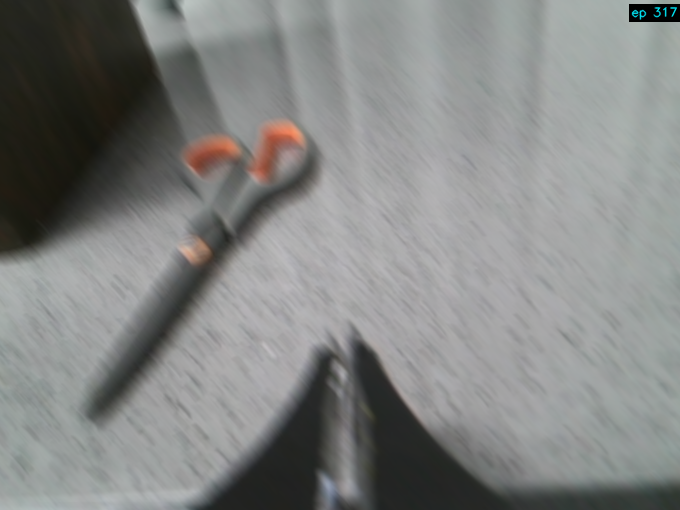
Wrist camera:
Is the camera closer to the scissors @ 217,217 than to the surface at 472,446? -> No
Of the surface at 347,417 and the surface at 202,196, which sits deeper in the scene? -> The surface at 202,196
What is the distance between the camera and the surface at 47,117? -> 0.292 metres
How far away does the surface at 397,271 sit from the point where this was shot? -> 0.210 metres
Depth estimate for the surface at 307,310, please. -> 0.200 metres
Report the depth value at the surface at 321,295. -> 0.206 metres
